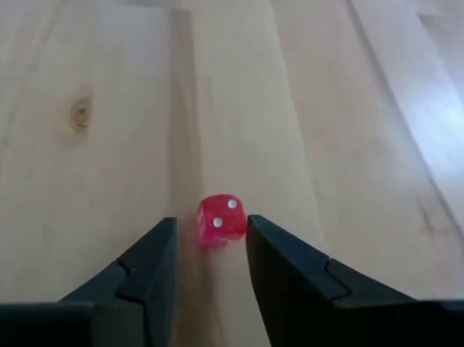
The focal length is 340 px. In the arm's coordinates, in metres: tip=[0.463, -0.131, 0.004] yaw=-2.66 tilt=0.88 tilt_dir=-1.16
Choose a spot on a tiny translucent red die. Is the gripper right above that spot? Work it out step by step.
Tiny translucent red die: at (222, 221)
Where the gripper would land: (219, 235)
Gap right in the picture: about 0.001 m
Gap up in the picture: about 0.004 m
Picture right, in the arm's axes = (cos(yaw), sin(yaw)) = (cos(-2.66), sin(-2.66)) = (-0.886, -0.463)
Picture up, in the arm's axes = (-sin(yaw), cos(yaw)) = (0.463, -0.886)
Move = gap right * picture right + gap up * picture up = 0.001 * (-0.886, -0.463) + 0.004 * (0.463, -0.886) = (0.001, -0.004) m
Goal = tip + move = (0.463, -0.131) + (0.001, -0.004) = (0.464, -0.135) m
Distance to move = sqrt(0.001^2 + (-0.004)^2) = 0.004 m
Lined up (within 0.02 m)? 0.004 < 0.02, so yes
